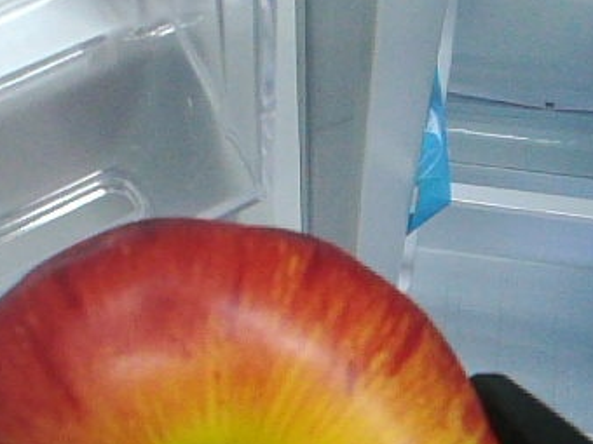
- The surface at (377, 159) is how far from the camera?
A. 26 cm B. 39 cm
- B.
- What's the camera depth reading for the surface at (248, 262)?
A. 10 cm B. 5 cm
- A.
- How far is the surface at (351, 7) from where the picture was taken?
A. 14 cm B. 7 cm C. 3 cm D. 29 cm
- D.
- closer to camera: the surface at (398, 49) or the surface at (518, 439)?
A. the surface at (518, 439) B. the surface at (398, 49)
- A.
- Give me the range from the camera to the surface at (46, 430).
A. 5 cm B. 8 cm C. 14 cm D. 23 cm
- B.
- Depth to the surface at (136, 430), please.
A. 40 cm B. 8 cm C. 4 cm D. 18 cm
- B.
